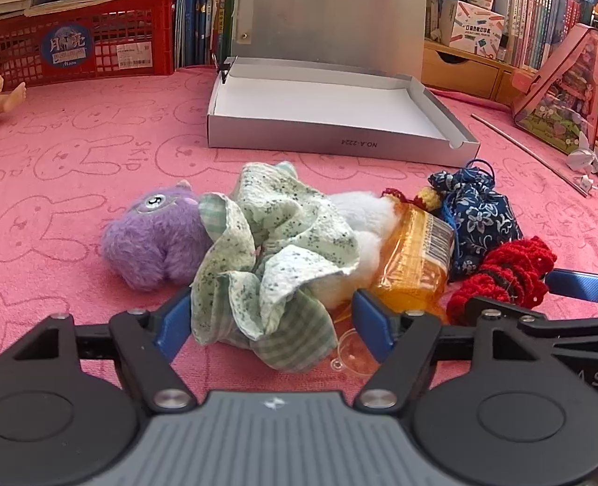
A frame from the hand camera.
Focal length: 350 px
Q: what is distance between the point at x=134, y=287 and the yellow packet at x=415, y=261
(Unit: inches)
A: 6.8in
Q: what is distance between the red basket at x=81, y=41 and the blue flowered pouch at x=476, y=224
(Unit: inches)
A: 25.0in
Q: what is distance between the purple plush at x=155, y=243 and the green checked cloth at x=272, y=275
(Unit: inches)
A: 4.0in
